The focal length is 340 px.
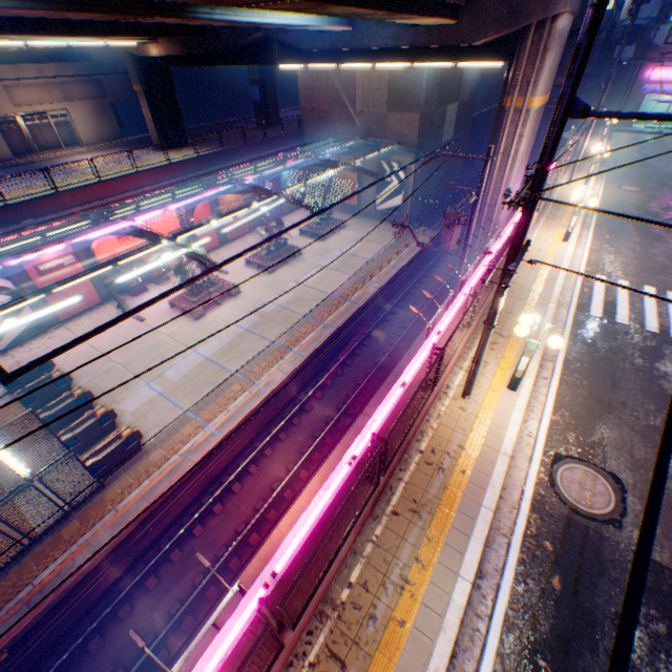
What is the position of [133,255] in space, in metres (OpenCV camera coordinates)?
(-8.13, -3.23, 13.52)

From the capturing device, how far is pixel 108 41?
876 inches

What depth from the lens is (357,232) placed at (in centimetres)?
3159

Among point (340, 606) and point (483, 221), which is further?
point (483, 221)

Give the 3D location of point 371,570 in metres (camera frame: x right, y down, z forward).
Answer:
(0.61, 4.05, 5.80)

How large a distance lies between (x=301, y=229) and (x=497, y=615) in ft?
97.8

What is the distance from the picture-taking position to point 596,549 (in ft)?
20.2

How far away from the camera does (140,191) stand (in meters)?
22.5

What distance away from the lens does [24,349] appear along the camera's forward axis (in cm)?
1980

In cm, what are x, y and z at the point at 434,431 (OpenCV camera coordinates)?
(231, 224, 791)

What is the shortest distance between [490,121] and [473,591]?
6363 centimetres

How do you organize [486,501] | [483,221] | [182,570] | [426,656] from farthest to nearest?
[483,221]
[182,570]
[486,501]
[426,656]

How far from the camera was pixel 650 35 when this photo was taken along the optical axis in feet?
106

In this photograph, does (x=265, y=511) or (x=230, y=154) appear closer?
(x=265, y=511)

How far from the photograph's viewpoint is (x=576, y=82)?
4449 mm

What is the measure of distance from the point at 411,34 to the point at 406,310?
590 inches

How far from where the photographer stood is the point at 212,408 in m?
16.1

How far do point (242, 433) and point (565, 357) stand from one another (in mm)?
13251

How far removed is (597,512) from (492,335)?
206 inches

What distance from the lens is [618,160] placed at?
88.9 feet

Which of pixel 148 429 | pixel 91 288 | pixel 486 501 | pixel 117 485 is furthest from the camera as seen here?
pixel 91 288

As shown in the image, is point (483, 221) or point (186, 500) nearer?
point (186, 500)

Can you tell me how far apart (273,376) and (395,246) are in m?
17.4
